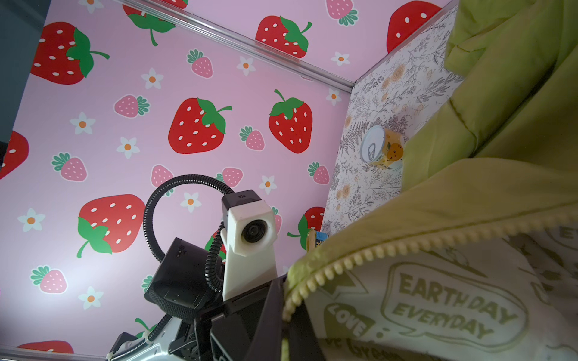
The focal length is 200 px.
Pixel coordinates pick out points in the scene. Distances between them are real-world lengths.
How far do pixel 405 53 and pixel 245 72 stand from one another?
0.485 metres

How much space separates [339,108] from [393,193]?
466mm

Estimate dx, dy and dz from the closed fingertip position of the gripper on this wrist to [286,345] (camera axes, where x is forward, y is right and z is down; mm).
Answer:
(-24, 1, 5)

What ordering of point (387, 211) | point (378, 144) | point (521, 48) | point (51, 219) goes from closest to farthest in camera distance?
point (387, 211), point (521, 48), point (378, 144), point (51, 219)

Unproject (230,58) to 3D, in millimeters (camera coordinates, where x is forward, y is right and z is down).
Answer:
(694, -189, -378)

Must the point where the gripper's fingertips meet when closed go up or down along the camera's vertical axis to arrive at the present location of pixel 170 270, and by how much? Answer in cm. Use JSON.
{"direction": "down", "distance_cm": 3.9}

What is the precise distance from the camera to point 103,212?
61.6cm

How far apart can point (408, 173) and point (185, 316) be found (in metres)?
0.300

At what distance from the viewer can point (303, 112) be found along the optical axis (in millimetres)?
749

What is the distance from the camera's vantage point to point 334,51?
0.636 m

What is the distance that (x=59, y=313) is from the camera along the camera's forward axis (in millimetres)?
594

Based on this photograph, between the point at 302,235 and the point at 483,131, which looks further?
the point at 302,235

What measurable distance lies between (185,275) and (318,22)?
626mm

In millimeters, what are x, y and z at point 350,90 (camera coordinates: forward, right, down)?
(762, 245, -305)

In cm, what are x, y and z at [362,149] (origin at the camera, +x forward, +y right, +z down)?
(44.4, 17.0, -5.6)

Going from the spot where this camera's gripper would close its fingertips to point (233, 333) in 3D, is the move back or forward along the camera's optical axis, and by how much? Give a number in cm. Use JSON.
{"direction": "forward", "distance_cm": 4.0}

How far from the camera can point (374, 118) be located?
20.99 inches

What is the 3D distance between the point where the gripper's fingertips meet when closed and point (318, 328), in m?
0.031

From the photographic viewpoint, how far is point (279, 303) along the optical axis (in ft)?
0.248

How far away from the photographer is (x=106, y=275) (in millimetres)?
617

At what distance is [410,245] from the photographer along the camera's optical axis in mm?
74

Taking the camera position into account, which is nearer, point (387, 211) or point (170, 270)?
point (387, 211)

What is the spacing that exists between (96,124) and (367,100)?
0.817 meters

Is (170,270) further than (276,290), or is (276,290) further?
(170,270)

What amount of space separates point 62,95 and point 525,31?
37.91 inches

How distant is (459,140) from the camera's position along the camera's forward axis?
204mm

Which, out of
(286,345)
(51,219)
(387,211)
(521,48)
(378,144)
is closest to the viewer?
(286,345)
